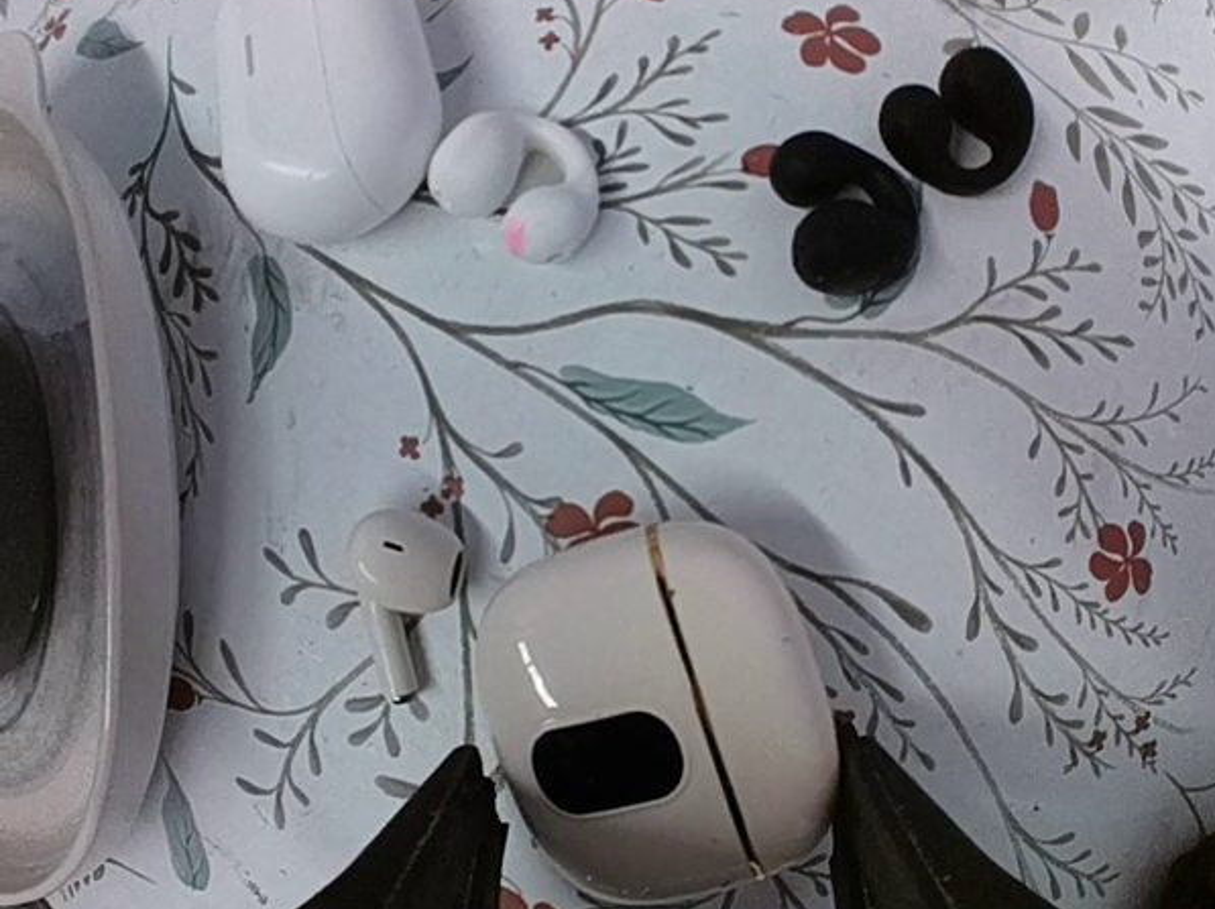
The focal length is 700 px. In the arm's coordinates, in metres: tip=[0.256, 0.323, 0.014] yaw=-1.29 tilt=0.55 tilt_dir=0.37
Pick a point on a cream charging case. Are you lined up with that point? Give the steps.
Cream charging case: at (654, 698)
Going straight down, the gripper lands at: (663, 775)
Gap right in the picture ≈ 0.000 m
Gap up in the picture ≈ 0.018 m
Picture right, in the arm's axes = (cos(yaw), sin(yaw)) = (cos(-1.29), sin(-1.29)) = (0.277, -0.961)
Picture up, in the arm's axes = (-sin(yaw), cos(yaw)) = (0.961, 0.277)
Move = gap right * picture right + gap up * picture up = 0.000 * (0.277, -0.961) + 0.018 * (0.961, 0.277) = (0.017, 0.005) m
Target = tip + move = (0.256, 0.323) + (0.017, 0.005) = (0.273, 0.328) m
Length of the move = sqrt(0.017^2 + 0.005^2) = 0.018 m
Lined up (within 0.02 m)? 0.018 < 0.02, so yes
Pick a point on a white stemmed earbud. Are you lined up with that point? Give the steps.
White stemmed earbud: at (410, 562)
Going straight down, the gripper lands at: (663, 775)
Gap right in the picture ≈ -0.035 m
Gap up in the picture ≈ 0.033 m
Picture right, in the arm's axes = (cos(yaw), sin(yaw)) = (cos(-1.29), sin(-1.29)) = (0.277, -0.961)
Picture up, in the arm's axes = (-sin(yaw), cos(yaw)) = (0.961, 0.277)
Move = gap right * picture right + gap up * picture up = -0.035 * (0.277, -0.961) + 0.033 * (0.961, 0.277) = (0.022, 0.043) m
Target = tip + move = (0.256, 0.323) + (0.022, 0.043) = (0.278, 0.366) m
Length of the move = sqrt(0.022^2 + 0.043^2) = 0.048 m
Lined up (within 0.02 m)? 0.048 >= 0.02, so no
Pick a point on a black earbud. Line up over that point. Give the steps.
Black earbud: at (984, 98)
Going straight down, the gripper lands at: (663, 775)
Gap right in the picture ≈ 0.055 m
Gap up in the picture ≈ 0.103 m
Picture right, in the arm's axes = (cos(yaw), sin(yaw)) = (cos(-1.29), sin(-1.29)) = (0.277, -0.961)
Picture up, in the arm's axes = (-sin(yaw), cos(yaw)) = (0.961, 0.277)
Move = gap right * picture right + gap up * picture up = 0.055 * (0.277, -0.961) + 0.103 * (0.961, 0.277) = (0.114, -0.024) m
Target = tip + move = (0.256, 0.323) + (0.114, -0.024) = (0.370, 0.299) m
Length of the move = sqrt(0.114^2 + (-0.024)^2) = 0.116 m
Lined up before the move (within 0.02 m)? 0.116 >= 0.02, so no
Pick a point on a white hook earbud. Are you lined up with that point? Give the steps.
White hook earbud: at (477, 161)
Going straight down, the gripper lands at: (663, 775)
Gap right in the picture ≈ -0.026 m
Gap up in the picture ≈ 0.092 m
Picture right, in the arm's axes = (cos(yaw), sin(yaw)) = (cos(-1.29), sin(-1.29)) = (0.277, -0.961)
Picture up, in the arm's axes = (-sin(yaw), cos(yaw)) = (0.961, 0.277)
Move = gap right * picture right + gap up * picture up = -0.026 * (0.277, -0.961) + 0.092 * (0.961, 0.277) = (0.081, 0.050) m
Target = tip + move = (0.256, 0.323) + (0.081, 0.050) = (0.337, 0.373) m
Length of the move = sqrt(0.081^2 + 0.050^2) = 0.095 m
Lined up (within 0.02 m)? 0.095 >= 0.02, so no
